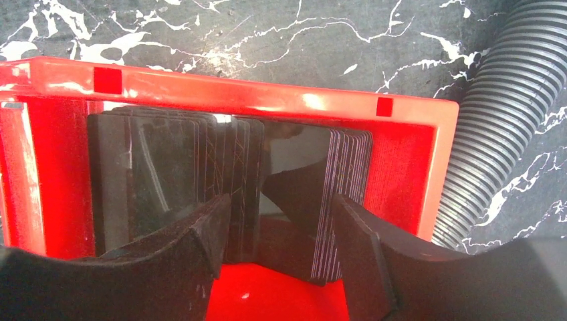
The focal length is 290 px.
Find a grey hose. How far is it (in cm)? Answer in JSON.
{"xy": [518, 83], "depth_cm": 17.2}
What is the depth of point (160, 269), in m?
0.07
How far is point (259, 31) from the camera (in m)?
0.16
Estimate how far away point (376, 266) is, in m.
0.08
